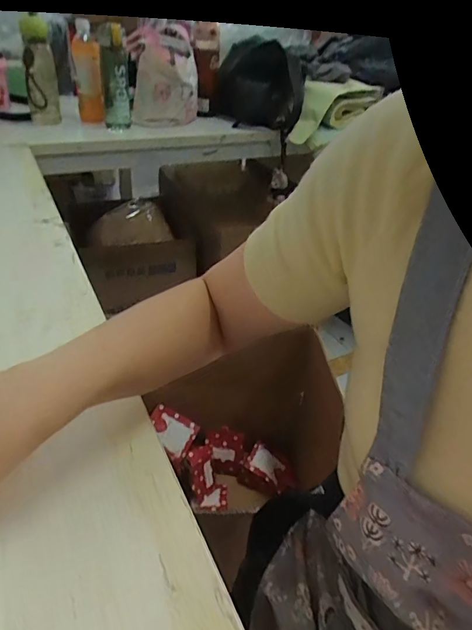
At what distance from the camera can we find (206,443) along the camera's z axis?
44.19 inches

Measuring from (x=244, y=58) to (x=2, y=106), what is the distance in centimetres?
63.1

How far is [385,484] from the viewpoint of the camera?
0.272m

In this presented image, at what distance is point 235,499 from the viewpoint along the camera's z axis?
110.2 centimetres

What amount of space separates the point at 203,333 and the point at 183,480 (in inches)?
30.69

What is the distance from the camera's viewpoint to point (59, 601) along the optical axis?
0.882 feet

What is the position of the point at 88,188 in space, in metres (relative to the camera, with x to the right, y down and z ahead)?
(-0.660, -0.566, 2.022)

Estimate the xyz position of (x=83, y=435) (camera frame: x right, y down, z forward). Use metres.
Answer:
(-0.123, 0.097, 0.364)

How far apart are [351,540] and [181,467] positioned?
2.707 feet

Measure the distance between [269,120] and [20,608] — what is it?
48.73 inches

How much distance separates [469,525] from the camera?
244 mm

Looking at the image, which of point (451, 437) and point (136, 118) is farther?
point (136, 118)

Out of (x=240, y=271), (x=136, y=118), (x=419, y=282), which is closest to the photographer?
(x=419, y=282)

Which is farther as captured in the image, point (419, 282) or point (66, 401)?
point (66, 401)

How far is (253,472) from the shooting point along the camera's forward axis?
3.648 feet

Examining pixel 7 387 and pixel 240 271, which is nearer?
pixel 7 387

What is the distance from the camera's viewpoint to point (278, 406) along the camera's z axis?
1.166 m

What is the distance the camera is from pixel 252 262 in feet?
1.121

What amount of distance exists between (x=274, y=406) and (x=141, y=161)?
2.274 feet

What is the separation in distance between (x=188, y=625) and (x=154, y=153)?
3.350ft

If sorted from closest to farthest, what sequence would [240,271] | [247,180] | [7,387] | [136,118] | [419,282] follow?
[419,282] → [7,387] → [240,271] → [136,118] → [247,180]

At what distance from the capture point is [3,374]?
0.938 ft

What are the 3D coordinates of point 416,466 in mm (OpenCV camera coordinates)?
(103, 86, 258)
